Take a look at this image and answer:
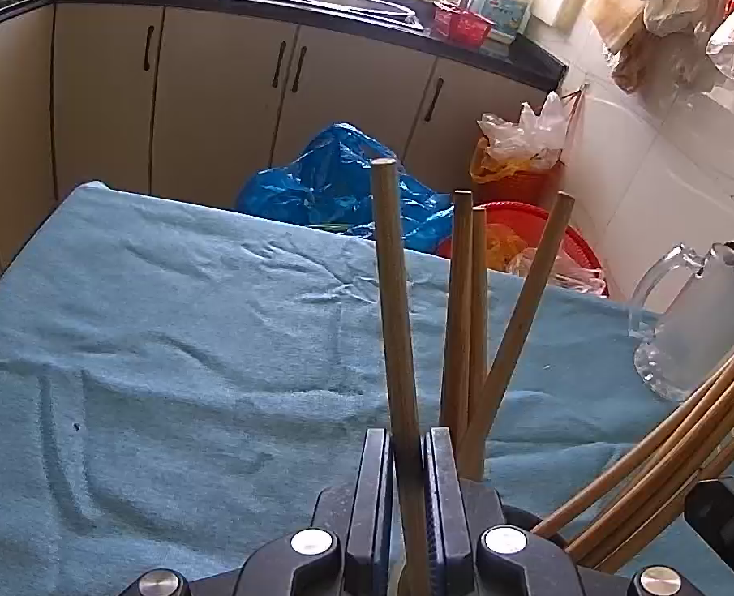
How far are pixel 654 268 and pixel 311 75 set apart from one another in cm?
106.6

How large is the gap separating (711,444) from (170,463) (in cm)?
27.6

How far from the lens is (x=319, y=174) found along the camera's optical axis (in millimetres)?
837

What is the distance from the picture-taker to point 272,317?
38.2cm

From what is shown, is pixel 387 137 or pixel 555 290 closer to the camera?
pixel 555 290

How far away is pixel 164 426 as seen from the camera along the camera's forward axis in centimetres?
28.5

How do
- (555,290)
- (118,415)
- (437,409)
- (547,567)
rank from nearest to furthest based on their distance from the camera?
1. (547,567)
2. (118,415)
3. (437,409)
4. (555,290)

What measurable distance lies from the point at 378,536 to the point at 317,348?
29.0cm

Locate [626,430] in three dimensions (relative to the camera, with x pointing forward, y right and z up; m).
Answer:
(0.380, 0.224, -0.115)

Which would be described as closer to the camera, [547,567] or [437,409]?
[547,567]

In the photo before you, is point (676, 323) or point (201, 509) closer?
point (201, 509)

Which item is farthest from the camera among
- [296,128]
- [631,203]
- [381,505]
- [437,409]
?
[296,128]

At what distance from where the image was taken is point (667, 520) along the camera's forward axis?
15.1 cm

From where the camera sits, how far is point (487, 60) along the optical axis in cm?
119.0

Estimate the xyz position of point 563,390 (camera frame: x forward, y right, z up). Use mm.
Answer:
(405, 170, -80)

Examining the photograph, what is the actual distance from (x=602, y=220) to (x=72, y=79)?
1444 millimetres

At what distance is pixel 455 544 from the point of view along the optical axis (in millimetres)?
78

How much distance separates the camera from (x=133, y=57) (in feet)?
3.762

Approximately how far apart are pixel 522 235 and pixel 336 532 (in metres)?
0.889

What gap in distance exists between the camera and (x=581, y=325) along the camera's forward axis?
0.487 metres

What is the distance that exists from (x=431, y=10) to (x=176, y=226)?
4.591 feet

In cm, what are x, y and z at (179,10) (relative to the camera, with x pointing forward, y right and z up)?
(107.5, -49.9, 74.4)

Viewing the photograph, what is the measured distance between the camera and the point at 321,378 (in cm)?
35.0
